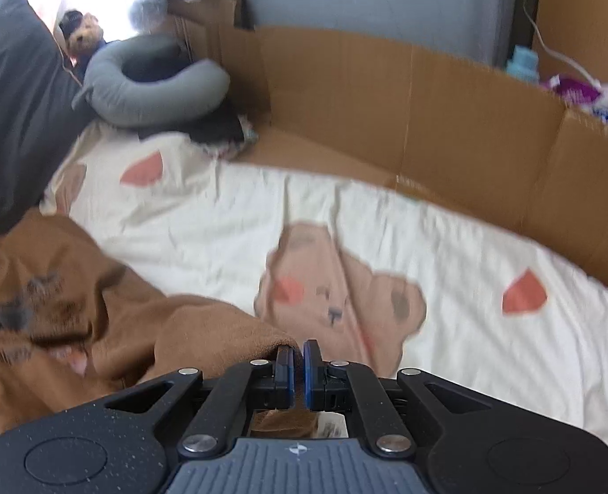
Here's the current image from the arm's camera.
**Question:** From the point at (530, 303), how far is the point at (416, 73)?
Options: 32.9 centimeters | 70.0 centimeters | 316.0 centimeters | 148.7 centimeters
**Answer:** 32.9 centimeters

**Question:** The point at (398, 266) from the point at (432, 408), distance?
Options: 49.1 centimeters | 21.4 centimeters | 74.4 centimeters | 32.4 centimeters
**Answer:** 32.4 centimeters

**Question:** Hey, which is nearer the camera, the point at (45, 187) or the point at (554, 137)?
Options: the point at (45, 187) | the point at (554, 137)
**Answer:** the point at (554, 137)

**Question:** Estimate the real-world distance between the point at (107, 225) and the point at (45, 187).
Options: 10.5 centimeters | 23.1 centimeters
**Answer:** 23.1 centimeters

